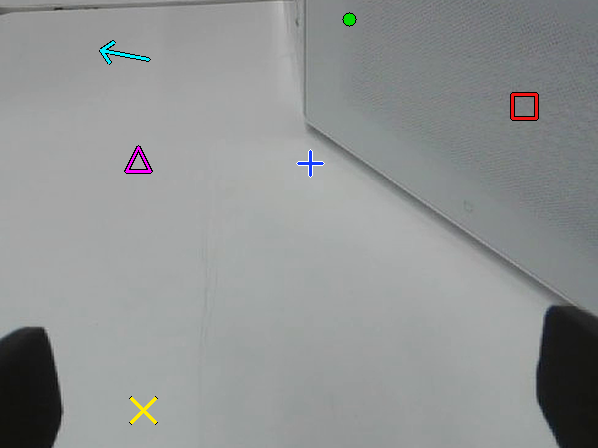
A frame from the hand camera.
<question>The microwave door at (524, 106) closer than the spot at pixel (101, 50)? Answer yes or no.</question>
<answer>yes</answer>
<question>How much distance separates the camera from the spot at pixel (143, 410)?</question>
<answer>That's 38.2 cm.</answer>
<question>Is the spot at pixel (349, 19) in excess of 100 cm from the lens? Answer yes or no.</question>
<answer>no</answer>
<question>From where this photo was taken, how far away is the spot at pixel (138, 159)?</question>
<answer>Around 52.9 cm.</answer>
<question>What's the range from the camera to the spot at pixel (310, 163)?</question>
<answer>Looks like 52.2 cm.</answer>
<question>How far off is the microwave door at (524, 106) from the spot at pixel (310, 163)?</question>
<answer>Somewhere around 20.9 cm.</answer>
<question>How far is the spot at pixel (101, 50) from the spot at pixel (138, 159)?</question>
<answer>About 17.9 cm.</answer>
